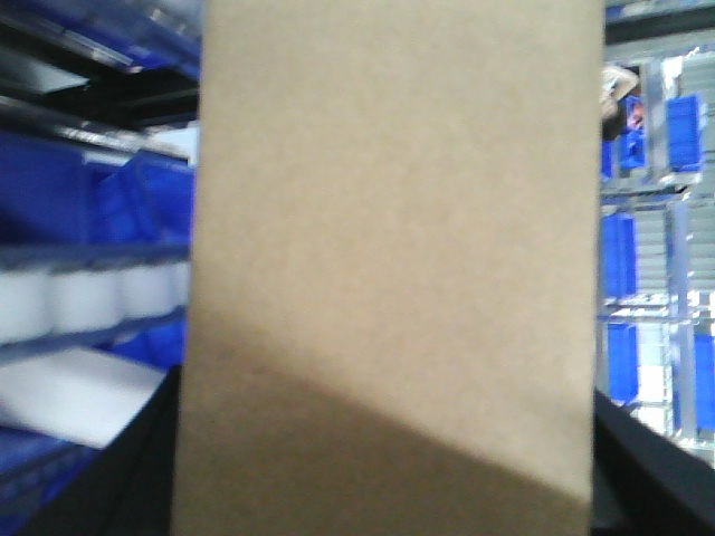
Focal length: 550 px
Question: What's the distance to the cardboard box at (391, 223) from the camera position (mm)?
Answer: Approximately 79mm.

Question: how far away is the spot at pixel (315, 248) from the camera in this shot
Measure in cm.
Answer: Approximately 8.0cm.

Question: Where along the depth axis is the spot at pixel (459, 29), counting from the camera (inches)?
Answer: Approximately 3.1in.

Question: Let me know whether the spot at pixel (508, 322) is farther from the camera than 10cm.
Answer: No.

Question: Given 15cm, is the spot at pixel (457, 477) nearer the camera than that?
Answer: Yes.

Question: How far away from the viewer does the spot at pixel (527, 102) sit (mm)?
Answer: Approximately 78mm.

